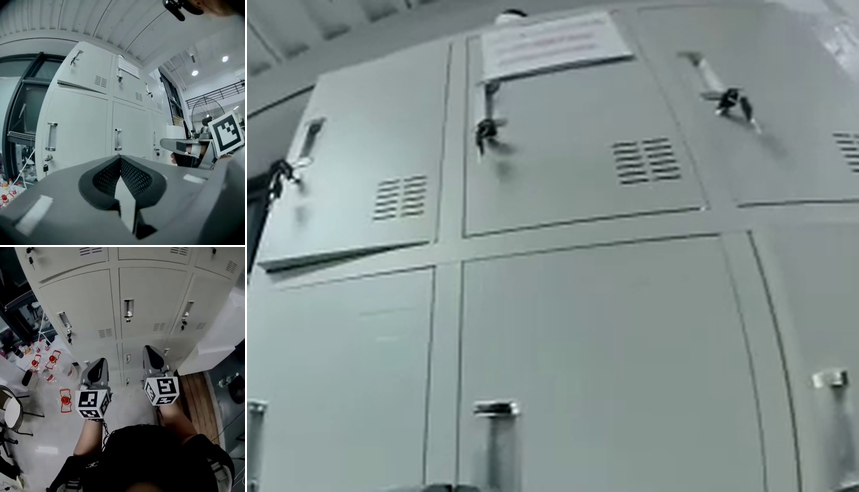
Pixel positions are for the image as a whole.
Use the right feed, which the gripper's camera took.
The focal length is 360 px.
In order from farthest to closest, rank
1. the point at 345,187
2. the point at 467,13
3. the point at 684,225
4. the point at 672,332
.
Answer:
the point at 467,13, the point at 345,187, the point at 684,225, the point at 672,332

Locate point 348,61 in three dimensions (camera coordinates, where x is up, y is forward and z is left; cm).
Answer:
(87.4, 140.6, 85.5)

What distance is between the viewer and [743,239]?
0.36m

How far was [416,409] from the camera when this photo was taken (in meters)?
0.29

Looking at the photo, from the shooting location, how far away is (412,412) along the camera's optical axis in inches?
11.30

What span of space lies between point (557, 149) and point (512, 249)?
0.468 ft

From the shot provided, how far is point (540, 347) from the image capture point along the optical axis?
1.033ft

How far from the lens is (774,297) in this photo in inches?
12.88

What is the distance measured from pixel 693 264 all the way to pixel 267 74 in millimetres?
2158

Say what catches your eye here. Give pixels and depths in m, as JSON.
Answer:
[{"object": "locker bank", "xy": [607, 393], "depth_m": 0.291}]

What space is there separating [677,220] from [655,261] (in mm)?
52

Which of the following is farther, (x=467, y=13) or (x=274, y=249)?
(x=467, y=13)

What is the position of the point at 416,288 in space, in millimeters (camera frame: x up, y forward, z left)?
(-41, 355, 140)

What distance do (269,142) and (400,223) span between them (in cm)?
180.7

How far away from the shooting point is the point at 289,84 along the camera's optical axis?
141.5 centimetres

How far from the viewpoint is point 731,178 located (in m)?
0.40

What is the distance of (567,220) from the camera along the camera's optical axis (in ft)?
1.25

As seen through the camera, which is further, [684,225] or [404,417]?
[684,225]
